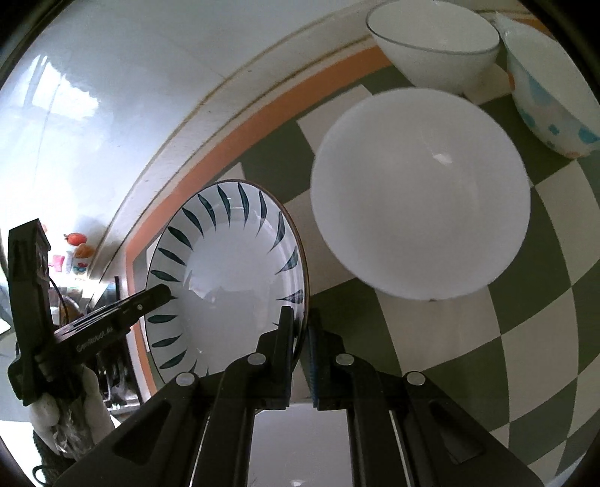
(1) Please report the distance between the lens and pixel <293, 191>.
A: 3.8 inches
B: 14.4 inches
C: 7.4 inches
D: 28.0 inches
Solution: C
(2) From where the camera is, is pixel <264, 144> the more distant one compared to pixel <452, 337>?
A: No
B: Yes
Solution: B
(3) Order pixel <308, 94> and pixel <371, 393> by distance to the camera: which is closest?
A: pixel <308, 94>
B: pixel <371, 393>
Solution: B
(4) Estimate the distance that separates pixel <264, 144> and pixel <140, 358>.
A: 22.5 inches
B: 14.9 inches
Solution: B
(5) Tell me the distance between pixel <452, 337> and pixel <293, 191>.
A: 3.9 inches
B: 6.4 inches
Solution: B
